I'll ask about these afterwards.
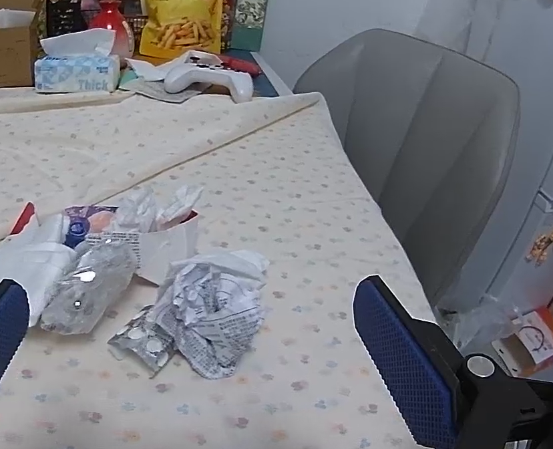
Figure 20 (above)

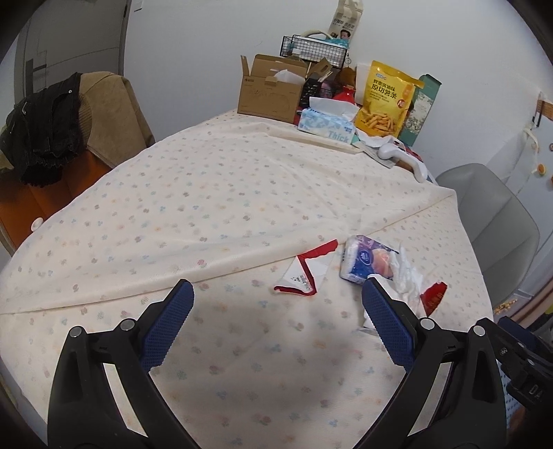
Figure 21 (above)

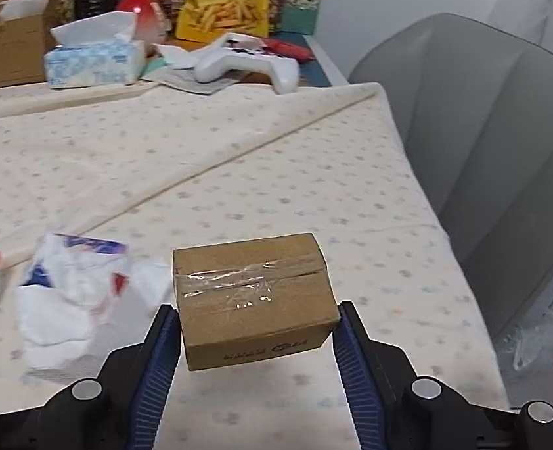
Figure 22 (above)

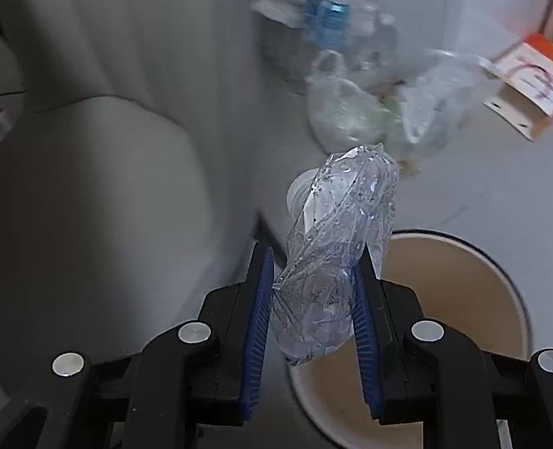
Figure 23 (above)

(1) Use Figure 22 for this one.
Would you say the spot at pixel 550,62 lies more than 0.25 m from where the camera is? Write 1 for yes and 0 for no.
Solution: 1
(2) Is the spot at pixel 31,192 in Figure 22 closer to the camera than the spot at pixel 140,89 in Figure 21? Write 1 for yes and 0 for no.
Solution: 1
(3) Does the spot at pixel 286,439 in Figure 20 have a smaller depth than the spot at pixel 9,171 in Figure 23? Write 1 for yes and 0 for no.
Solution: 1
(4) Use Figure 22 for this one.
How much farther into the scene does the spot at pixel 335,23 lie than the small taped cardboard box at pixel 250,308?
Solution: 0.837 m
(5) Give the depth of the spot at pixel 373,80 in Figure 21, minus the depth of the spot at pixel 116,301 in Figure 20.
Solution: 0.287 m
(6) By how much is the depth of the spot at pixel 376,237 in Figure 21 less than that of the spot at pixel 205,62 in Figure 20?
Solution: 0.443 m
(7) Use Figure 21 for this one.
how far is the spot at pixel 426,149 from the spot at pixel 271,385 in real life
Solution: 1.116 m
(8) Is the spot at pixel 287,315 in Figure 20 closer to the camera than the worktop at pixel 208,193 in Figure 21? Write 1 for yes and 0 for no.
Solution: 0
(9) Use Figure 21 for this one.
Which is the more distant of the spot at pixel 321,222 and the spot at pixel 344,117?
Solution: the spot at pixel 344,117
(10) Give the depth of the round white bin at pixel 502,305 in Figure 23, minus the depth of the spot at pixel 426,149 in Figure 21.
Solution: -0.413 m
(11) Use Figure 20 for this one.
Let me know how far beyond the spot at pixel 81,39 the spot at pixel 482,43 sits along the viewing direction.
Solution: 0.500 m
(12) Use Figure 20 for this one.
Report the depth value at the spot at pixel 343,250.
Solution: 0.399 m
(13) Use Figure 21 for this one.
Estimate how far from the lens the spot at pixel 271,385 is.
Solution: 0.125 m
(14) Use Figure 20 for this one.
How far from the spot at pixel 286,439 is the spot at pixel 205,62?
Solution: 0.661 m
